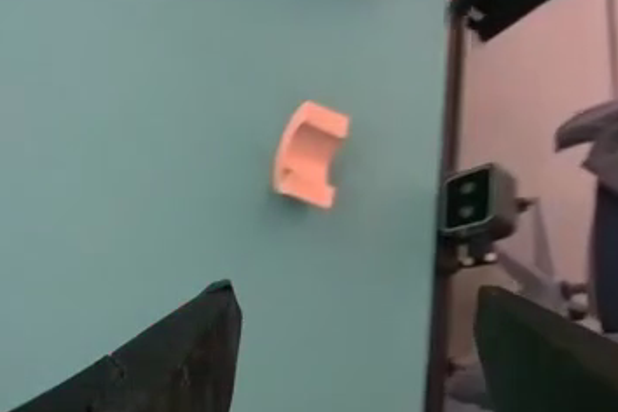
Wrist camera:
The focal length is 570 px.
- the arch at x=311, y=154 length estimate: 5.9 cm
